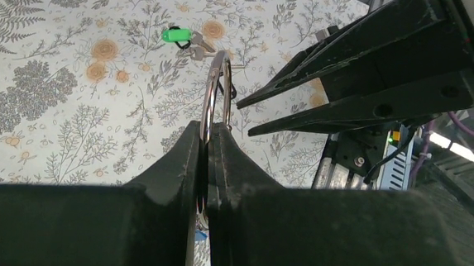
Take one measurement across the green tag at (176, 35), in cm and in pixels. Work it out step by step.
True span ~ 4.7 cm
Opposite edges: (162, 36), (191, 34)
Span in the image = sqrt((191 - 162)**2 + (36 - 34)**2) = 29 px
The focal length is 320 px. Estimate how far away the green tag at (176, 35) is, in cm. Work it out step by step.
Depth = focal length * true span / span in the image = 320 * 4.7 / 29 = 51.9 cm
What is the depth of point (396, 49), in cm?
18.3
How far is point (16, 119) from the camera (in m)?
0.42
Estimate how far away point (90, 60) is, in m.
0.48
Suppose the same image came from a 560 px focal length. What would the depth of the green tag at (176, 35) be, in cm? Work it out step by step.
Depth = focal length * true span / span in the image = 560 * 4.7 / 29 = 90.8 cm
